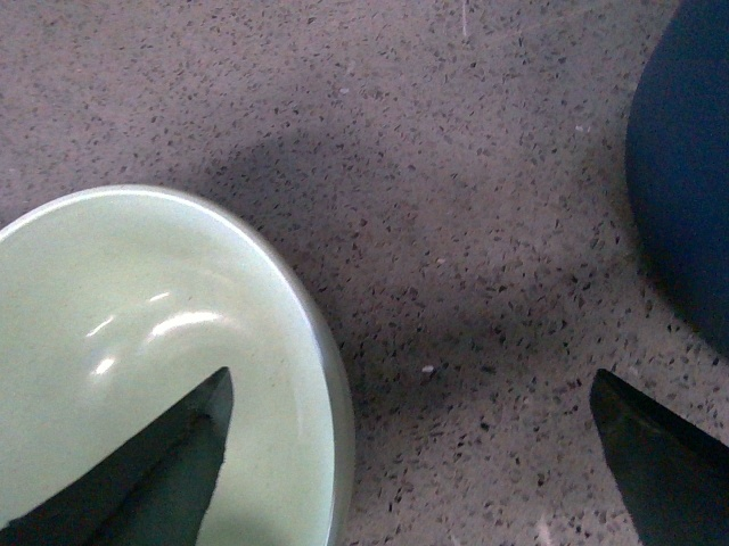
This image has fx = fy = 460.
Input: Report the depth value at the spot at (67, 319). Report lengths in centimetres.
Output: around 14.5 centimetres
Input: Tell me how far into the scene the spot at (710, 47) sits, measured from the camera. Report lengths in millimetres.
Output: around 84 millimetres
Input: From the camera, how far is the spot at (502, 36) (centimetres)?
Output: around 16.2 centimetres
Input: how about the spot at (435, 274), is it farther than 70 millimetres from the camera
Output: yes
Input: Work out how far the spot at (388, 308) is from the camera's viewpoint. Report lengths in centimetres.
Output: around 15.2 centimetres
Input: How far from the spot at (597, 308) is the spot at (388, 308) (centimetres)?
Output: around 6.4 centimetres
